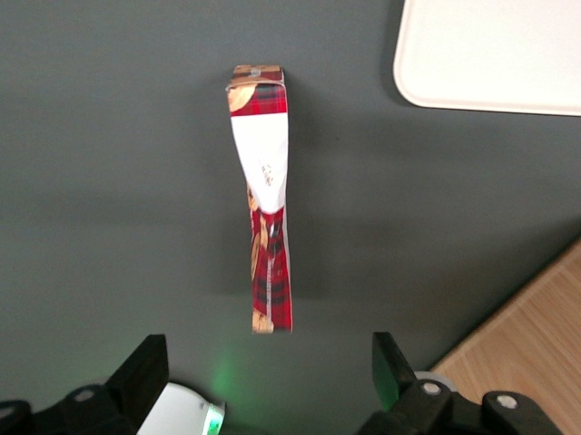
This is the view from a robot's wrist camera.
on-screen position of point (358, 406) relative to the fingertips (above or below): Below
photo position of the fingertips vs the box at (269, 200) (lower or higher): Lower
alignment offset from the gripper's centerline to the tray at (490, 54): 0.182 m right, 0.171 m up
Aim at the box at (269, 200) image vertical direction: Up
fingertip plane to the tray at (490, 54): 0.164 m
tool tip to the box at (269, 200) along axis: 0.115 m
